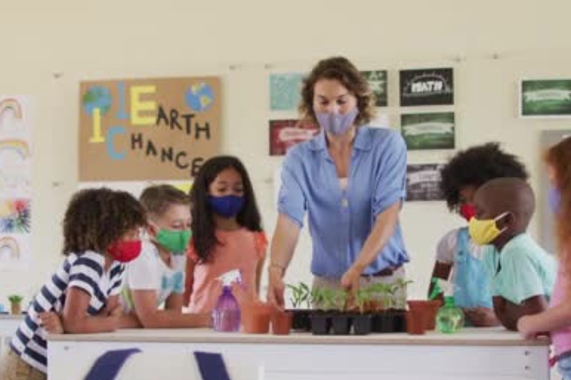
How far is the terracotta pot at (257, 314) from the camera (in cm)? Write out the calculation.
Endpoints: (257, 299), (257, 334)
True size ≈ 9.4 cm
Apparent size = 334 − 299 = 35 px
Focal length ≈ 1050 px
Depth = focal length × true size / apparent size = 1050 × 9.4 / 35 = 282.0 cm
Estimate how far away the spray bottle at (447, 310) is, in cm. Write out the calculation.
Endpoints: (437, 277), (448, 333)
True size ≈ 15.1 cm
Apparent size = √((448 − 437)² + (333 − 277)²) = 57 px
Depth = focal length × true size / apparent size = 1050 × 15.1 / 57 = 278.2 cm
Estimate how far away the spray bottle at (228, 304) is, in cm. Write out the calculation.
Endpoints: (226, 272), (226, 332)
True size ≈ 17.0 cm
Apparent size = 332 − 272 = 60 px
Depth = focal length × true size / apparent size = 1050 × 17.0 / 60 = 297.5 cm
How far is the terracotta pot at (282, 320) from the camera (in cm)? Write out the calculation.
Endpoints: (280, 308), (280, 335)
True size ≈ 7.1 cm
Apparent size = 335 − 308 = 27 px
Depth = focal length × true size / apparent size = 1050 × 7.1 / 27 = 276.1 cm
